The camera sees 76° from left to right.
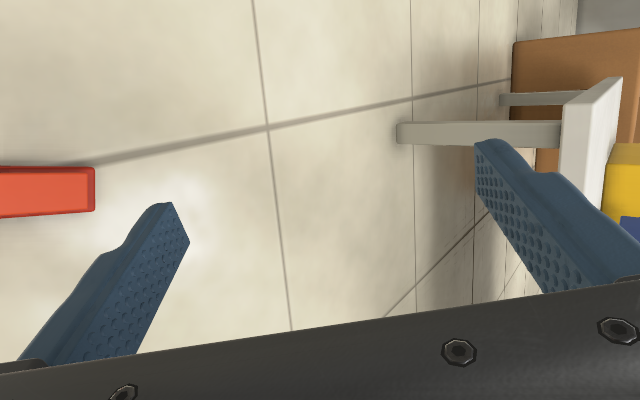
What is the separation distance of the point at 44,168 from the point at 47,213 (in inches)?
1.37

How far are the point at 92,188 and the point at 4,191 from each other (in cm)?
6.4

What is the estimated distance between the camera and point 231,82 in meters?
0.463

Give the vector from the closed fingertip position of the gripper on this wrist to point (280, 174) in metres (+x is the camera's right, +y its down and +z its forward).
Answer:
(-0.053, -0.032, 0.391)

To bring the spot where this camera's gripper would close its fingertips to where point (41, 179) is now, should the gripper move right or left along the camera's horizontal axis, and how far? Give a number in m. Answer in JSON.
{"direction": "left", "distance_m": 0.207}

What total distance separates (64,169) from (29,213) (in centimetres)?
4.1

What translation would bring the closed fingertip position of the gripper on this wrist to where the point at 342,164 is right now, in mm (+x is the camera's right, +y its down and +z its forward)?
(35, -55, 505)

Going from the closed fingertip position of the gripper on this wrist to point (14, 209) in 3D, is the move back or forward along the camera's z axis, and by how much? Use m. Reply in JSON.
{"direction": "forward", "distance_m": 0.139}

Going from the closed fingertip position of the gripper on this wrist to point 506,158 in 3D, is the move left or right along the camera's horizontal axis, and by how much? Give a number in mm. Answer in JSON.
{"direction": "right", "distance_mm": 56}

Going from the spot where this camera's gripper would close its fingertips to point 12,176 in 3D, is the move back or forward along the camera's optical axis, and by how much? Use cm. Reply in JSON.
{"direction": "forward", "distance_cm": 13.6}

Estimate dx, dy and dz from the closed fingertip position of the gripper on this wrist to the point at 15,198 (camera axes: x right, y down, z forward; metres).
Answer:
(-0.217, 0.000, 0.139)

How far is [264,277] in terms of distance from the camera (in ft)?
1.775

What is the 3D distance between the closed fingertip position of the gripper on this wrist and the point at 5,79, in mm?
287

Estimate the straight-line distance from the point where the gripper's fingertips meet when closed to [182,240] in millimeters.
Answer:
56

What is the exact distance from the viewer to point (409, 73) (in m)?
0.809

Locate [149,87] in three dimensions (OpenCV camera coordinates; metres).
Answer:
(-0.161, -0.106, 0.387)

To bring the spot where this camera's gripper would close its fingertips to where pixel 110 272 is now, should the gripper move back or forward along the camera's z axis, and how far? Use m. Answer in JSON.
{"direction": "back", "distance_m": 0.035}

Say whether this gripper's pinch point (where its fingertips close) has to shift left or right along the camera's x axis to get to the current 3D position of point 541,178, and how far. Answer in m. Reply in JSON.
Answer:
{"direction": "right", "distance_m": 0.059}

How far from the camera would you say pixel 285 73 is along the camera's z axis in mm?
531

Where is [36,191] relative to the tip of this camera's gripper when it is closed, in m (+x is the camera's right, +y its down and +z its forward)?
(-0.209, -0.005, 0.149)
